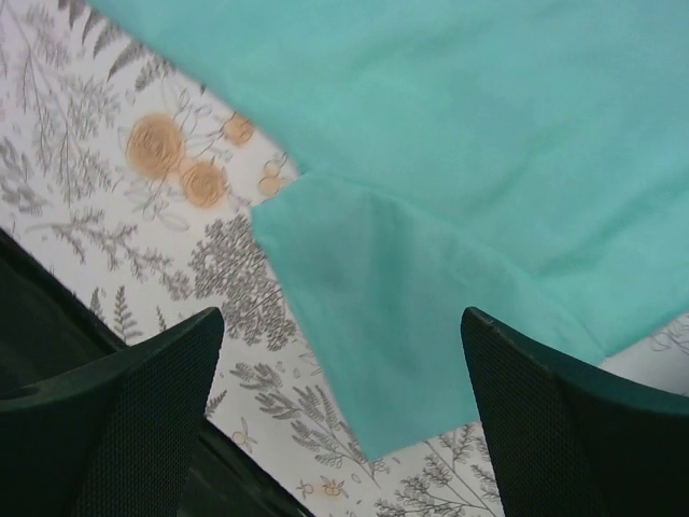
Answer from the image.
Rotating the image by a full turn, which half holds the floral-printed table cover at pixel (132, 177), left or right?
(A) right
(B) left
(B) left
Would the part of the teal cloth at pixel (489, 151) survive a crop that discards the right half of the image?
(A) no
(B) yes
(A) no
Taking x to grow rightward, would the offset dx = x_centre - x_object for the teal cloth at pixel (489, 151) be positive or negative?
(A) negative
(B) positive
(A) negative
